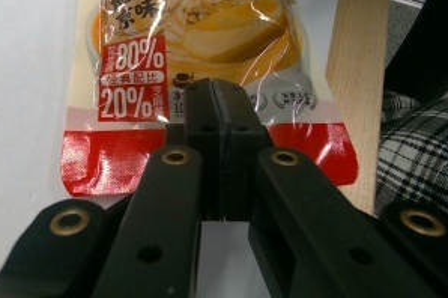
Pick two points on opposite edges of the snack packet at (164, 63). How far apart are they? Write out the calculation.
Physical size: about 8.0 cm
Endpoints: (74, 67), (313, 57)
Size in pixels = sqrt((313 - 74)^2 + (67 - 57)^2) = 239 px
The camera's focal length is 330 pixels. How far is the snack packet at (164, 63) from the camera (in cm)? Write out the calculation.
Depth = focal length * physical size / size in pixels = 330 * 8.0 / 239 = 11.0 cm
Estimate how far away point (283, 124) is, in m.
0.100
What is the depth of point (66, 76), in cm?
11.9
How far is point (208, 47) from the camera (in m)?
0.101
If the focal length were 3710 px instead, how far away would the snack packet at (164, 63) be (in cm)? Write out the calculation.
Depth = focal length * physical size / size in pixels = 3710 * 8.0 / 239 = 124.2 cm
